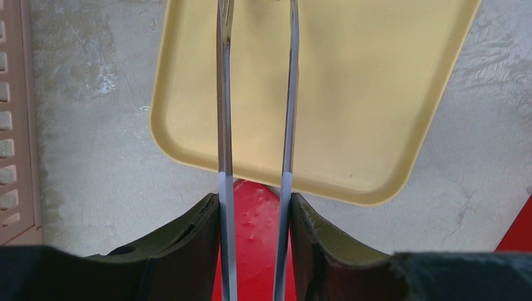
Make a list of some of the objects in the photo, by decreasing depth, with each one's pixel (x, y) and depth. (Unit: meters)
red plastic object: [256, 207], 0.243 m
yellow tray: [374, 74], 0.220 m
pink plastic basket: [20, 214], 0.216 m

